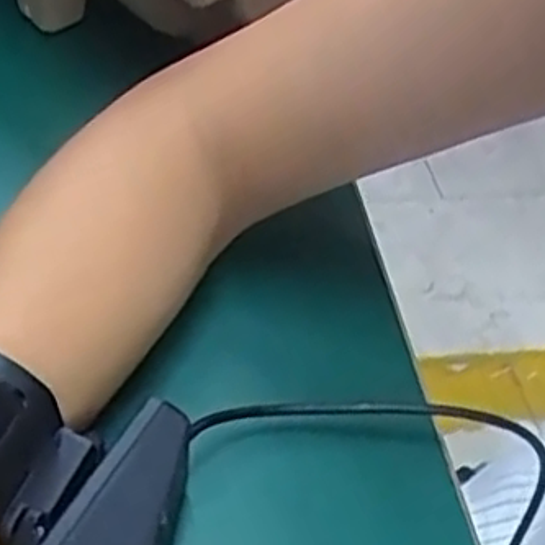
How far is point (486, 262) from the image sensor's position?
1.318m

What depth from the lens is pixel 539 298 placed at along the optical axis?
1311 millimetres

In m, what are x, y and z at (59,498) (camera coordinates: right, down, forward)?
(-0.058, 0.061, 0.261)

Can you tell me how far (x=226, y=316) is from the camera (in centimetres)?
34.1

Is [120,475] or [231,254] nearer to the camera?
[120,475]

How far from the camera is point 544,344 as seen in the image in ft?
4.235

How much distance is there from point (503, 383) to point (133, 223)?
101.4cm

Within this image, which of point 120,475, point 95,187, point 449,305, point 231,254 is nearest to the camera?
point 120,475

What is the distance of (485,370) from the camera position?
1267 mm

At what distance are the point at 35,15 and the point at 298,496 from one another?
26.2cm

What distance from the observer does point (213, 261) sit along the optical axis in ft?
1.151

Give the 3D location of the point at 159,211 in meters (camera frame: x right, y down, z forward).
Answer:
(-0.038, -0.020, 0.318)

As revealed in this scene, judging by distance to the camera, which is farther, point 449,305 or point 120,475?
point 449,305

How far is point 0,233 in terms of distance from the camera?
301 millimetres

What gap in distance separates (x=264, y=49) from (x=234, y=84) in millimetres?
17

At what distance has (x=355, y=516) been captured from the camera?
0.324 metres

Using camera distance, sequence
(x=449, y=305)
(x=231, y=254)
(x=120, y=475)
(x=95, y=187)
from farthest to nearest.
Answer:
1. (x=449, y=305)
2. (x=231, y=254)
3. (x=95, y=187)
4. (x=120, y=475)

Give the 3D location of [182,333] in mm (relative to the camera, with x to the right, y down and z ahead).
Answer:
(-31, 21, 333)

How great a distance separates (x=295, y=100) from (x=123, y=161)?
0.205 ft

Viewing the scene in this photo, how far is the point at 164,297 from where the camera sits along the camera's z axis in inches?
12.73

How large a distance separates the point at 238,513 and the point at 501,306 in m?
1.038

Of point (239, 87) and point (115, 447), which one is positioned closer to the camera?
point (115, 447)

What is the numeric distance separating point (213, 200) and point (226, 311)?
4.2 cm
